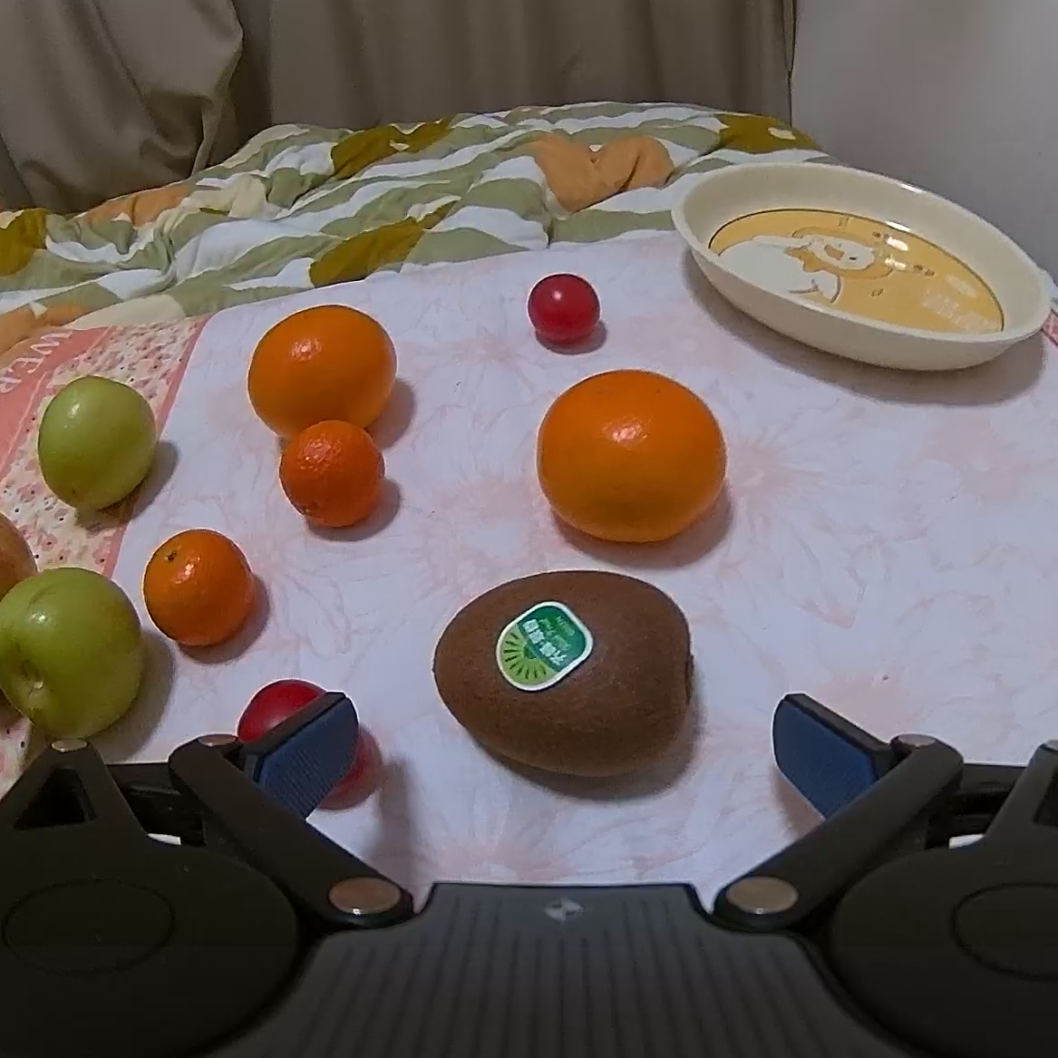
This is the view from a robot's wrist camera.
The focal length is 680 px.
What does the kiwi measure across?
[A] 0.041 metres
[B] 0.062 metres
B
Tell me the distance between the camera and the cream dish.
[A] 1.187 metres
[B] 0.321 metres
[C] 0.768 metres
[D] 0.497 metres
B
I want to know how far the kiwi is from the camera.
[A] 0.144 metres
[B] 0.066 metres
A
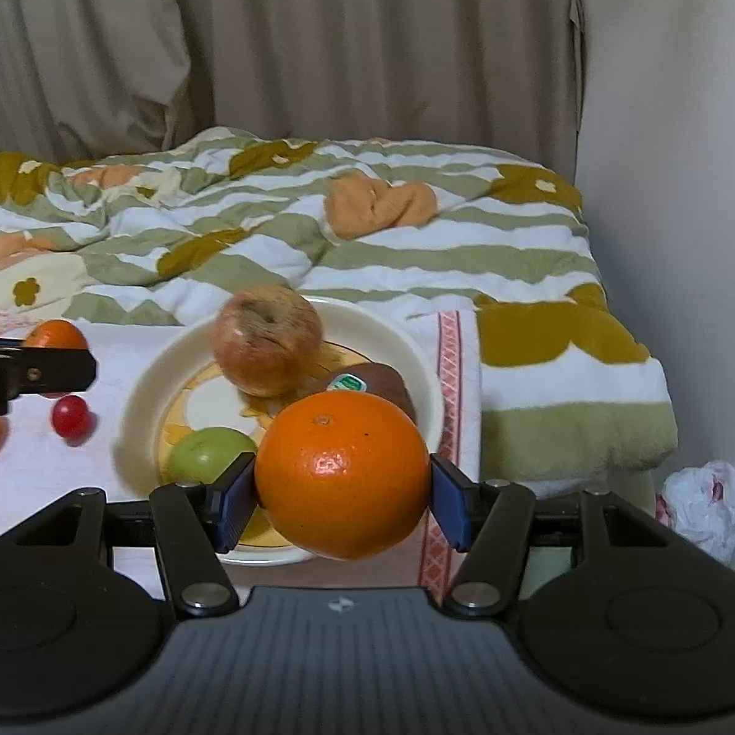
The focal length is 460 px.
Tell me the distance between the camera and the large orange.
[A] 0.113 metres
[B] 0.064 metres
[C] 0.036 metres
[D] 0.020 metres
A
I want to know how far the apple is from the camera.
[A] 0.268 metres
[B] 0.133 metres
A
